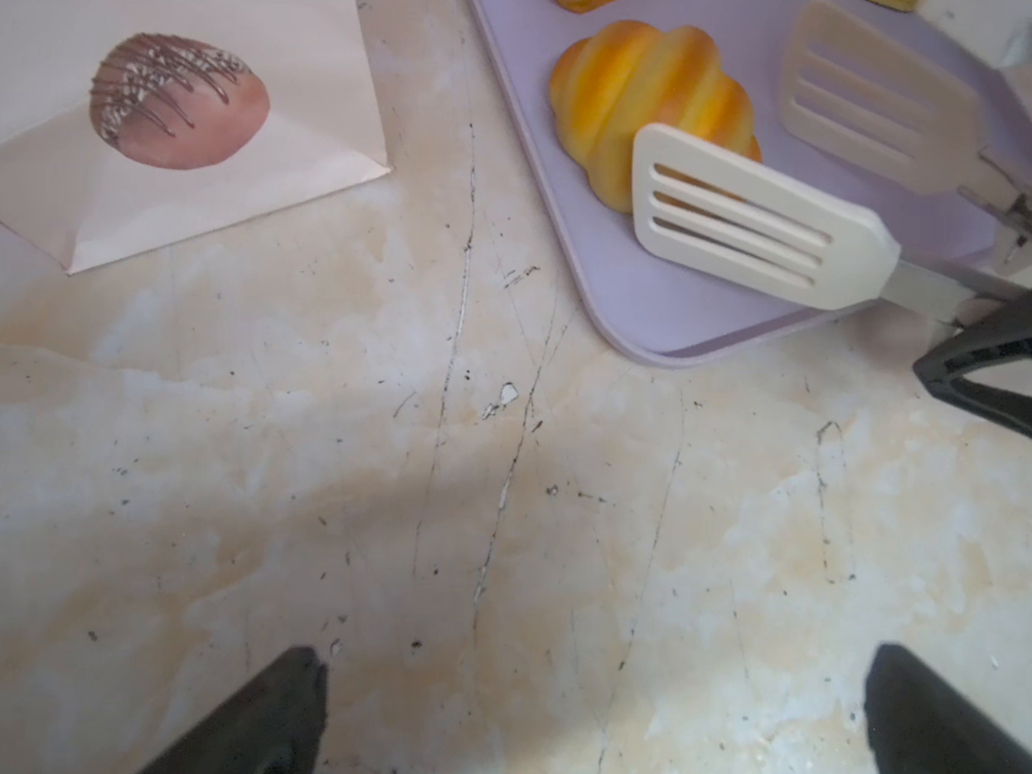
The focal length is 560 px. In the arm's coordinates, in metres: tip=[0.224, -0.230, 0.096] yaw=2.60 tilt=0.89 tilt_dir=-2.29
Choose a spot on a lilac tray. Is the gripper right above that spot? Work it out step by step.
Lilac tray: pixel (673, 315)
Where the gripper would land: (528, 655)
Offset right in the picture ≈ 0.052 m
Offset up in the picture ≈ 0.112 m
Picture right, in the arm's axes = (cos(yaw), sin(yaw)) = (cos(2.60), sin(2.60)) = (-0.857, 0.516)
Picture up, in the arm's axes = (-sin(yaw), cos(yaw)) = (-0.516, -0.857)
Move = offset right * picture right + offset up * picture up = 0.052 * (-0.857, 0.516) + 0.112 * (-0.516, -0.857) = (-0.102, -0.069) m
Target = tip + move = (0.224, -0.230) + (-0.102, -0.069) = (0.122, -0.299) m
Length of the move = sqrt((-0.102)^2 + (-0.069)^2) = 0.123 m
Lined up (within 0.02 m)? 0.123 >= 0.02, so no
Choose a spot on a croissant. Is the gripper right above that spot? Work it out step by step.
Croissant: pixel (634, 76)
Where the gripper would land: (528, 655)
Offset right in the picture ≈ 0.025 m
Offset up in the picture ≈ 0.175 m
Picture right, in the arm's axes = (cos(yaw), sin(yaw)) = (cos(2.60), sin(2.60)) = (-0.857, 0.516)
Picture up, in the arm's axes = (-sin(yaw), cos(yaw)) = (-0.516, -0.857)
Move = offset right * picture right + offset up * picture up = 0.025 * (-0.857, 0.516) + 0.175 * (-0.516, -0.857) = (-0.112, -0.137) m
Target = tip + move = (0.224, -0.230) + (-0.112, -0.137) = (0.112, -0.367) m
Length of the move = sqrt((-0.112)^2 + (-0.137)^2) = 0.177 m
Lined up (within 0.02 m)? 0.177 >= 0.02, so no
